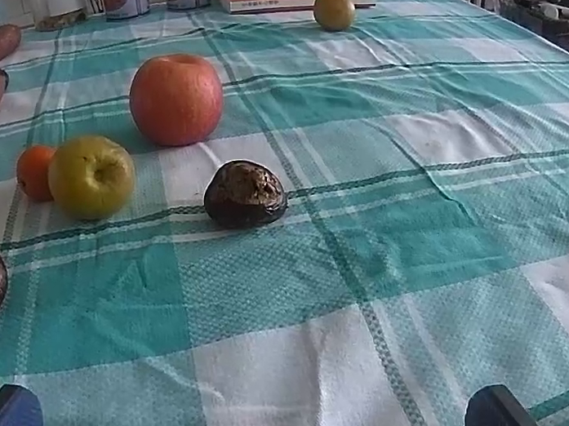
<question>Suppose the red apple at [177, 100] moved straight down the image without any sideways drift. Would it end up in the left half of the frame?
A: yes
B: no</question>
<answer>A</answer>
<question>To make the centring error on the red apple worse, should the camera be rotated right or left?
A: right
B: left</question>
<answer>A</answer>
